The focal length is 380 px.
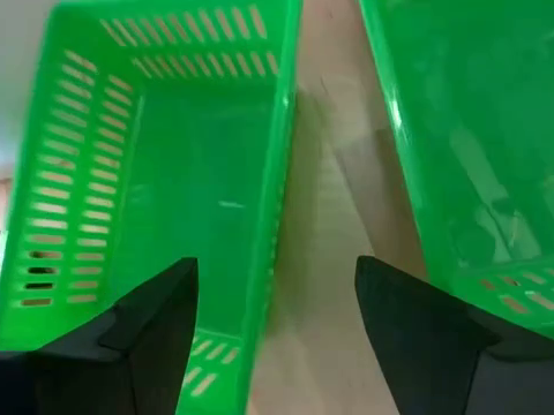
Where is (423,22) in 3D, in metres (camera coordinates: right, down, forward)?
(0.064, -0.081, 0.169)

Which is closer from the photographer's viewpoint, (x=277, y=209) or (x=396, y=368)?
(x=396, y=368)

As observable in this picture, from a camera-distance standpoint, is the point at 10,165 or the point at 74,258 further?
the point at 10,165

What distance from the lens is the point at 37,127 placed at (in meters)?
0.15

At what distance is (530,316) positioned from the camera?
0.10 m

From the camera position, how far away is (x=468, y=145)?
158 mm

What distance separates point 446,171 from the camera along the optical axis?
15.9 cm

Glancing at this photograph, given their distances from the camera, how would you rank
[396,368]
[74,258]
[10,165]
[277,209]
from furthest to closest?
1. [10,165]
2. [74,258]
3. [277,209]
4. [396,368]

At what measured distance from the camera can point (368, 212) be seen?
0.17m

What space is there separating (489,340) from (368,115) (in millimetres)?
126

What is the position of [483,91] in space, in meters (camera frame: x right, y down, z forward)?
(0.084, -0.048, 0.159)

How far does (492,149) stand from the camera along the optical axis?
155 millimetres

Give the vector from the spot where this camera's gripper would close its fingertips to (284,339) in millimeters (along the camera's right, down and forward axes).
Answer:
(1, 39, 58)

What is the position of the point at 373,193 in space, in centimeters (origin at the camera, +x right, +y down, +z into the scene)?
(4.2, -0.6, 16.6)

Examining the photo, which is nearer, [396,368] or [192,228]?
[396,368]

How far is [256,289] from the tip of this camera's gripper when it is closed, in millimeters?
14

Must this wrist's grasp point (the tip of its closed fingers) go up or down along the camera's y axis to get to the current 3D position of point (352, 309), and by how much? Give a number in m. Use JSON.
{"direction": "down", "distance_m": 0.024}

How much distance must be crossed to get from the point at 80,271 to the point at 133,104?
3.64 inches

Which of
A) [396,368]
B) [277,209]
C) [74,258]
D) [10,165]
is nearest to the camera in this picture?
[396,368]

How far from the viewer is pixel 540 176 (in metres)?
0.15

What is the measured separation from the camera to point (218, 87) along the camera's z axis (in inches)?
7.54

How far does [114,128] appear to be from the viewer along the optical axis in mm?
190

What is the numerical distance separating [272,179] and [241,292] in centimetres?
7.4

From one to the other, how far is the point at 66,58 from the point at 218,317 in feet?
0.45

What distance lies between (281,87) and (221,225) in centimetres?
8.1

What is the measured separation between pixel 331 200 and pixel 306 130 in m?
0.04

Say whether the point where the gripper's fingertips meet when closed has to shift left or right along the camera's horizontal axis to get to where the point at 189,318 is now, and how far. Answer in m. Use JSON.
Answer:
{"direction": "left", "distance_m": 0.023}
